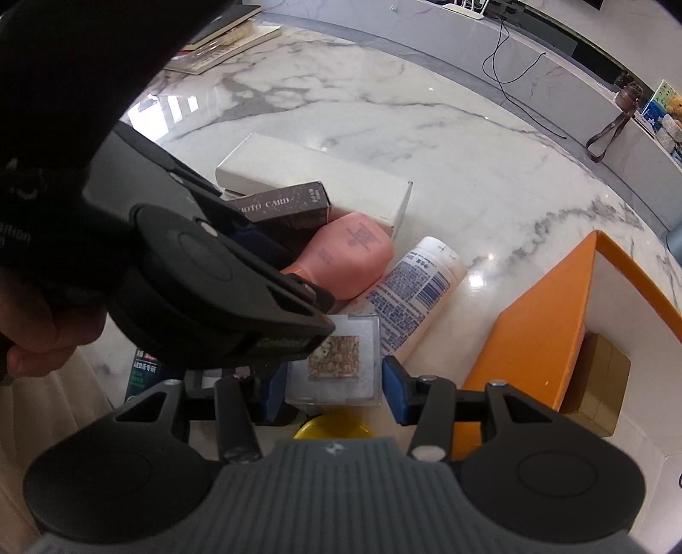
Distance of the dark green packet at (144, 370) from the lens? 17.0 cm
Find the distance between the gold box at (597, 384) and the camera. 14.6 cm
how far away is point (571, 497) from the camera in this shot 3.5 cm
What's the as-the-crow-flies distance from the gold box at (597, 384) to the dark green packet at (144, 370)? 28.8 cm
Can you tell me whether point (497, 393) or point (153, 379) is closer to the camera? point (497, 393)
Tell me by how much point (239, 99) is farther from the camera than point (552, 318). 21.7 cm
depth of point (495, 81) 121.1 cm
